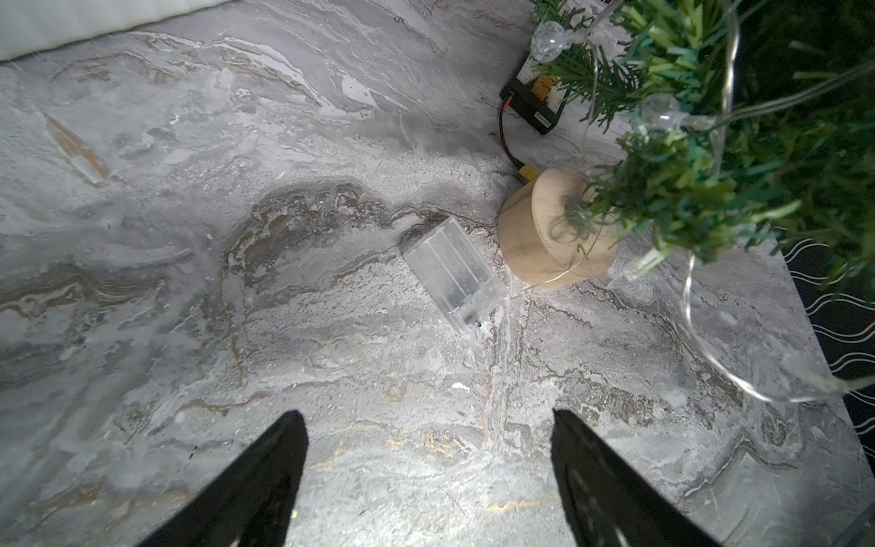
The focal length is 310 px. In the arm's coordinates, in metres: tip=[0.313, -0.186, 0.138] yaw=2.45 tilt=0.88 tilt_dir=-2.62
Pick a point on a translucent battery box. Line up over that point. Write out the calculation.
Translucent battery box: at (460, 280)
Going straight down, the gripper lands at: (358, 400)
Gap right in the picture ≈ 0.067 m
Gap up in the picture ≈ 0.079 m
Picture right, in the arm's axes = (cos(yaw), sin(yaw)) = (cos(2.45), sin(2.45)) = (-0.770, 0.638)
Picture up, in the arm's axes = (-sin(yaw), cos(yaw)) = (-0.638, -0.770)
Move = gap right × picture right + gap up × picture up = 0.067 × (-0.770, 0.638) + 0.079 × (-0.638, -0.770) = (-0.102, -0.018) m
Target = tip + move = (0.313, -0.186) + (-0.102, -0.018) = (0.211, -0.204) m
Distance to move = √((-0.102)² + (-0.018)²) = 0.104 m
Lined up to begin with (within 0.02 m)? 0.104 ≥ 0.02, so no
